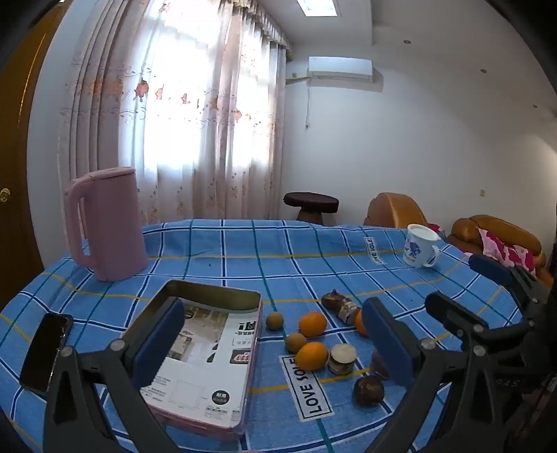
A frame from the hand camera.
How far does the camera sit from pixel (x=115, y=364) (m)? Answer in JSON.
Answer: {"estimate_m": 0.05}
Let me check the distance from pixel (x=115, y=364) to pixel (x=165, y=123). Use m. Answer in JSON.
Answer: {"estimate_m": 1.30}
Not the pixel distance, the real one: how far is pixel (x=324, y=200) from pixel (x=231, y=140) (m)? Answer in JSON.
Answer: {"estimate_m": 1.15}
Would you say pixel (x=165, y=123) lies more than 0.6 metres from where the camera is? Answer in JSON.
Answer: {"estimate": true}
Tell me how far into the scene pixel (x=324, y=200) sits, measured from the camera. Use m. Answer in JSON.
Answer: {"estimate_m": 2.19}
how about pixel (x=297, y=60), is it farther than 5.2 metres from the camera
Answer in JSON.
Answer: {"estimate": false}
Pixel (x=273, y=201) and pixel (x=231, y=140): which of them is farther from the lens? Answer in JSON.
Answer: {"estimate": "pixel (x=273, y=201)"}
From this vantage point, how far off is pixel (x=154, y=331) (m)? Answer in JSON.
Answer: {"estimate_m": 0.08}
